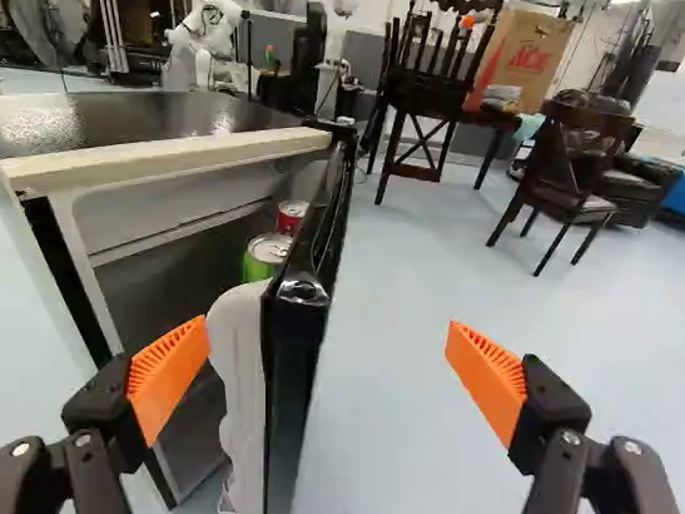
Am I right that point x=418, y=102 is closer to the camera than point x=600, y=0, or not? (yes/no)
Yes
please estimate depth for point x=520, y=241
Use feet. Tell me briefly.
Somewhere near 7.3 feet.
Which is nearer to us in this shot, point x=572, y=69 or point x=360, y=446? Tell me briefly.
Point x=360, y=446, I think.
